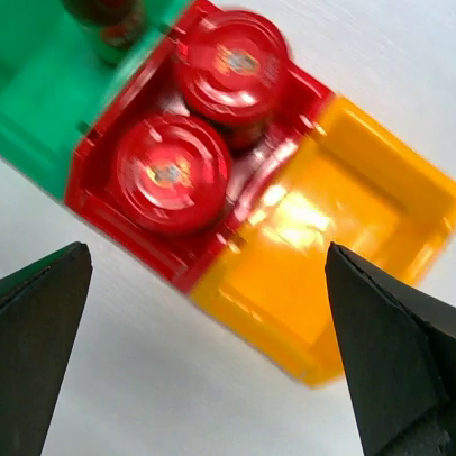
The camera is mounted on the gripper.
* **red bin pixel:** x=161, y=253
* **the green bin @ x=18, y=87 lateral side:** left
